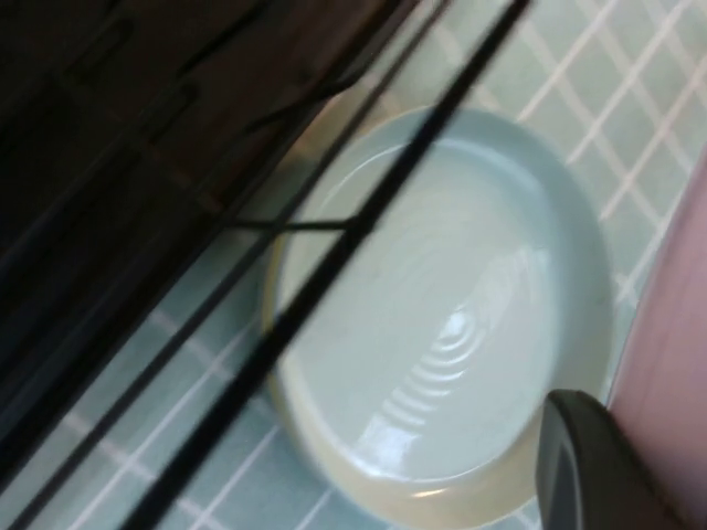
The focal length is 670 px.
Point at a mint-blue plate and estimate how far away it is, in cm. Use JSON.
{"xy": [442, 310], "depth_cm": 30.9}
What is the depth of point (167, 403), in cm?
26.3
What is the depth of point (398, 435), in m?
0.296
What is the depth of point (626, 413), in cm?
9.6
